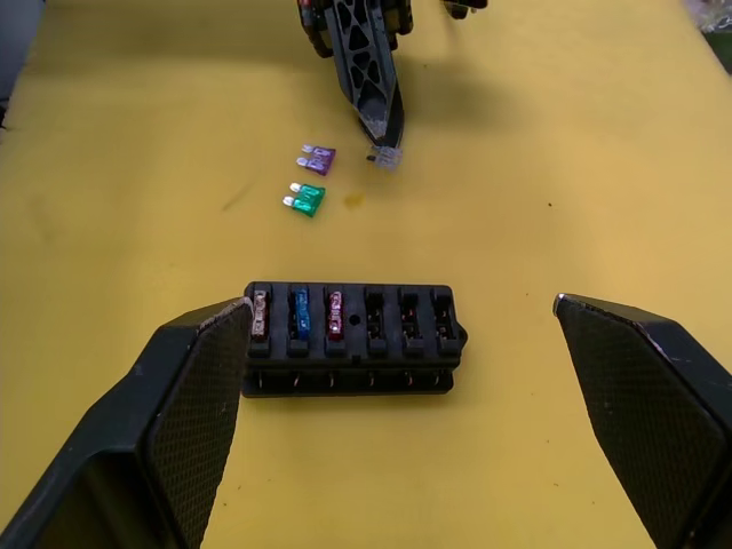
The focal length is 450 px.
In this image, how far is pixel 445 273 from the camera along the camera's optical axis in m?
0.230

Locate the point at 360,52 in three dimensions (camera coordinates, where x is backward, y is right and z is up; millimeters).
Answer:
(-238, -3, 119)

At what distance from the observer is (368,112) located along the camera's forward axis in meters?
0.250

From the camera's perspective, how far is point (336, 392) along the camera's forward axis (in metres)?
0.186

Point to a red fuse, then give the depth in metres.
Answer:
(335, 315), 0.175 metres

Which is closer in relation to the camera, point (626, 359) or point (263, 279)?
point (626, 359)

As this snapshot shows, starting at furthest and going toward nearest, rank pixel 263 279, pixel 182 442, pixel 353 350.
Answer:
1. pixel 263 279
2. pixel 353 350
3. pixel 182 442

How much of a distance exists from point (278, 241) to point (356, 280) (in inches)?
1.71

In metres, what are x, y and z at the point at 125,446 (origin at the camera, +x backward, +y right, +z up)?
(-0.055, -0.030, -0.022)

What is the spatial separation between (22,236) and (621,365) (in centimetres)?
23.7

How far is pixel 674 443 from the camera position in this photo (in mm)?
66

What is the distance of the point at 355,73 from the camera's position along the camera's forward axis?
0.243m

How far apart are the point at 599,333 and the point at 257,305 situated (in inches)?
4.84

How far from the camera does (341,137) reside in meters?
0.262

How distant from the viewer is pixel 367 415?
0.191 m

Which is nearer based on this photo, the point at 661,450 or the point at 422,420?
the point at 661,450

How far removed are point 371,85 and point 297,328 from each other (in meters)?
0.148

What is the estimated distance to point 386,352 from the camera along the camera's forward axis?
0.565 ft
